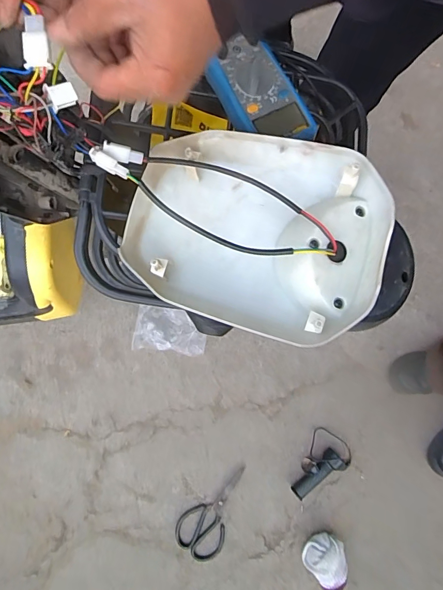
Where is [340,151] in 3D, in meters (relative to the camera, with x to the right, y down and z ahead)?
(0.108, -0.131, 0.356)

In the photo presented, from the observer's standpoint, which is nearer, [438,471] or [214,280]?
[214,280]

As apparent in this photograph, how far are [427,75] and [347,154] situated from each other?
967 mm

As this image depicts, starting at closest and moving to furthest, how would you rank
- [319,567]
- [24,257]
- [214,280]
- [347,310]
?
[347,310] < [214,280] < [24,257] < [319,567]

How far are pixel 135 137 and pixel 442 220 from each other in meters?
0.883

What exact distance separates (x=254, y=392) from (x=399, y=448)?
0.360 meters

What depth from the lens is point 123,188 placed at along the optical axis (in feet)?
1.515

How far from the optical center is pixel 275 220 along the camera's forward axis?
1.282 feet

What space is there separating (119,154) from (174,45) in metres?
0.114

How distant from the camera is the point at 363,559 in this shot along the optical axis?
913mm

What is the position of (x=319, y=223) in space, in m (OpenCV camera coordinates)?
(0.086, -0.063, 0.344)

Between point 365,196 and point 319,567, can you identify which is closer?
point 365,196

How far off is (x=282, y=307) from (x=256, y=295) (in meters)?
0.027

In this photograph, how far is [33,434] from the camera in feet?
3.071

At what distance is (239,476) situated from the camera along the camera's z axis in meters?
0.930

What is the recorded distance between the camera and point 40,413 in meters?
0.943

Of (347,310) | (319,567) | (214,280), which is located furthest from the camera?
(319,567)

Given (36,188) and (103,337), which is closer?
(36,188)

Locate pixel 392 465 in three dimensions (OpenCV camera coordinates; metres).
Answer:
(0.399, 0.398, 0.946)

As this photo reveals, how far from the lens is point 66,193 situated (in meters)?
0.428

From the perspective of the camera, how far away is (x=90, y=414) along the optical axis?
3.078 ft

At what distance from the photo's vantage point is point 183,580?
0.905 m

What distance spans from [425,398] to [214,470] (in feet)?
1.716
